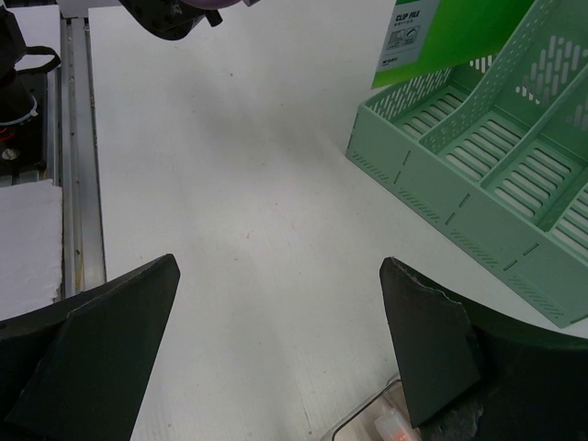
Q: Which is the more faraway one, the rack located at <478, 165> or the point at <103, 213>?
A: The rack located at <478, 165>
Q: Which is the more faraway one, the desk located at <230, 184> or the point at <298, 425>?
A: The desk located at <230, 184>
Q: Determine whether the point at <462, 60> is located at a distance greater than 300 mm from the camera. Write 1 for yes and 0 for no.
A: 1
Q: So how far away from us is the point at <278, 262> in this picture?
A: 40.0 cm
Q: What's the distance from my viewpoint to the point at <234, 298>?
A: 37.3 cm
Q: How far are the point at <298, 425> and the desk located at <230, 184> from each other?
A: 28.1 cm
